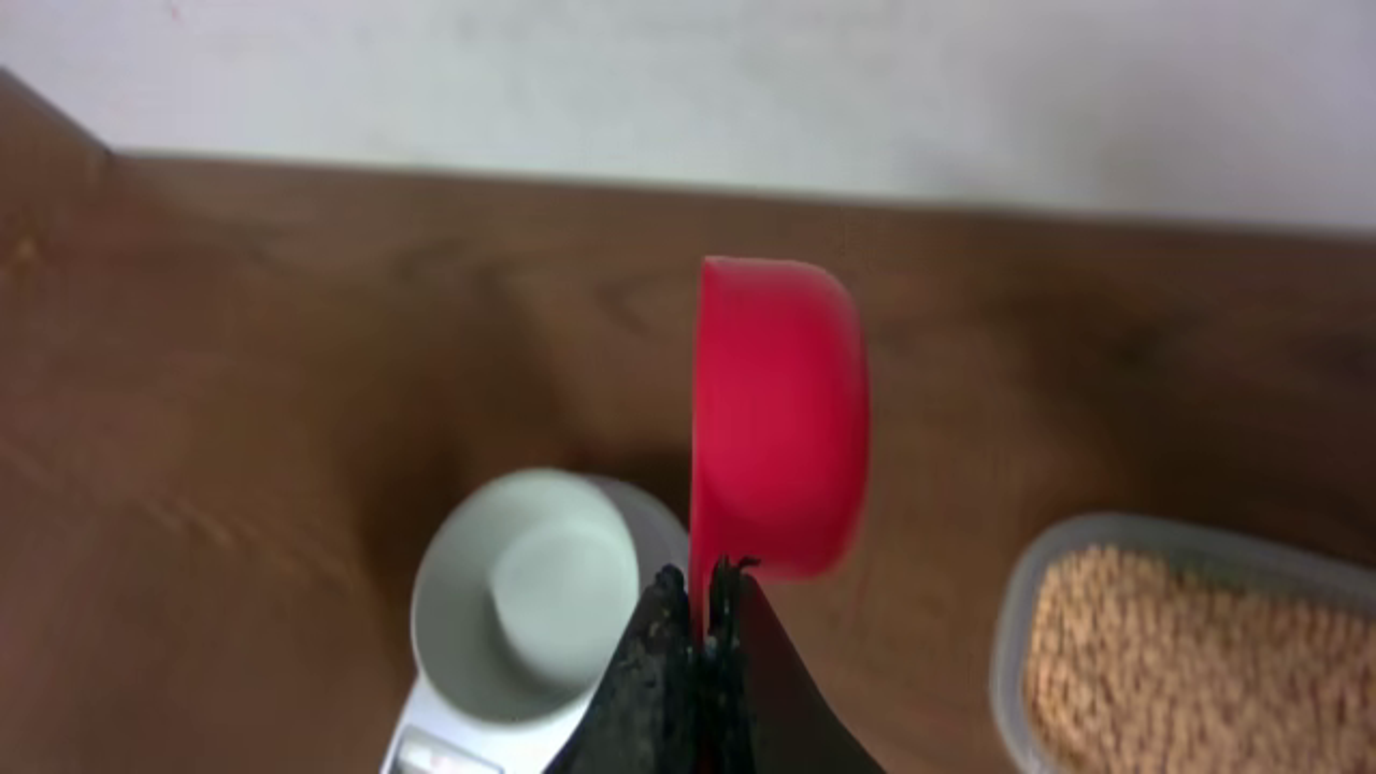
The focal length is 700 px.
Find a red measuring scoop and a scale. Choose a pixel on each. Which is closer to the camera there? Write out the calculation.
Red measuring scoop: at (781, 377), depth ≈ 10.3 cm
Scale: at (446, 742), depth ≈ 37.6 cm
Compare the depths: 10.3 < 37.6
Closer to the camera: red measuring scoop
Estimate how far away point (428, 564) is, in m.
0.355
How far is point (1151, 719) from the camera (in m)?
0.271
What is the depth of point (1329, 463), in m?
0.347
